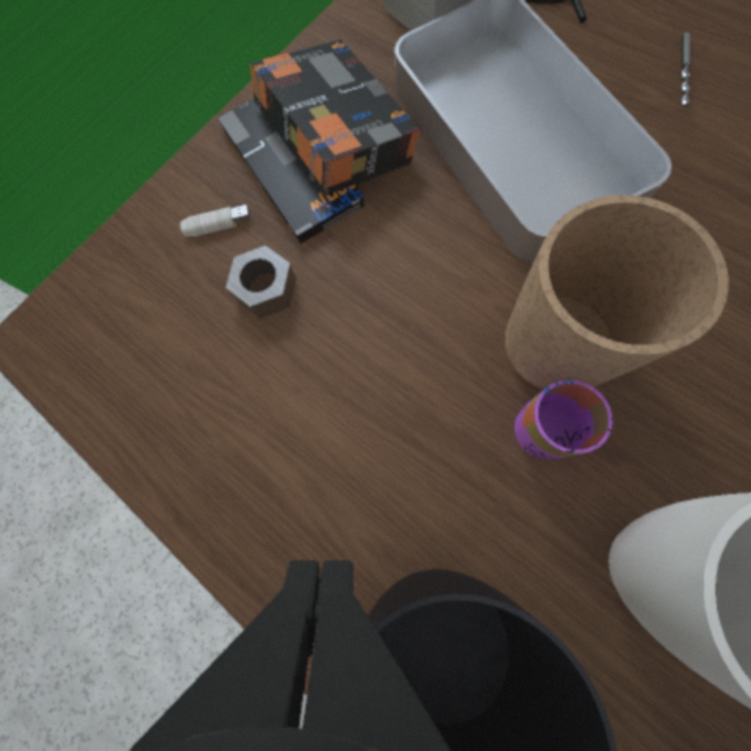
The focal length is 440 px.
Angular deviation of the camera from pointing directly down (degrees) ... 16
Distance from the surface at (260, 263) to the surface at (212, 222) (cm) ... 5
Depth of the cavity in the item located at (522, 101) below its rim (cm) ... 3
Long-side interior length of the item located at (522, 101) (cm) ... 19
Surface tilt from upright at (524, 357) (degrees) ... 4
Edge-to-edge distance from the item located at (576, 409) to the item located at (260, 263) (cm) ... 16
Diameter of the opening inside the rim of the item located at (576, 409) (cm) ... 3
